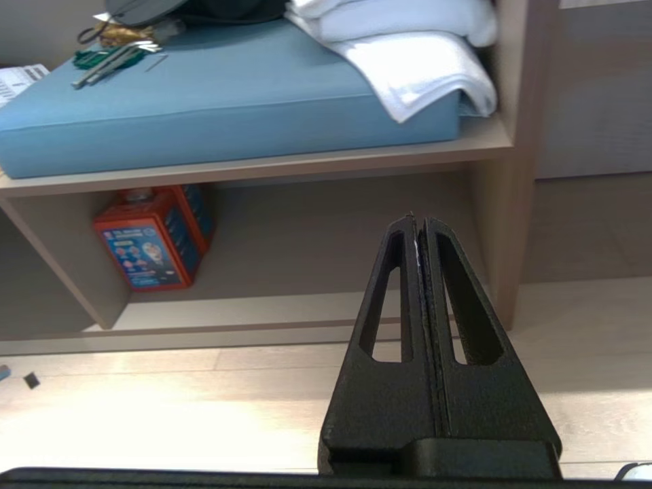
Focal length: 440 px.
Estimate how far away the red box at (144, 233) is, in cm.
90.8
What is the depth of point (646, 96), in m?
1.083
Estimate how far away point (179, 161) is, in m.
0.657
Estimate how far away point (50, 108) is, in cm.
64.6
